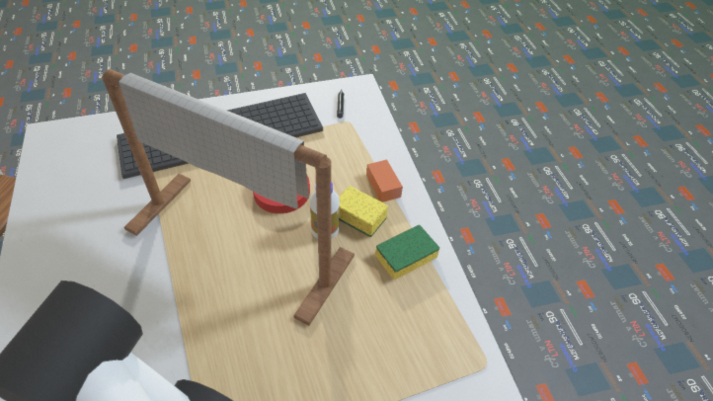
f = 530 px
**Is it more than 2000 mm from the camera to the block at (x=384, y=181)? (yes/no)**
no

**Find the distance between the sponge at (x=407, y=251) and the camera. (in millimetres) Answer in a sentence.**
It's 936 mm away.

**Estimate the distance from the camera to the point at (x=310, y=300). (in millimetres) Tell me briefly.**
Estimated at 886 mm.

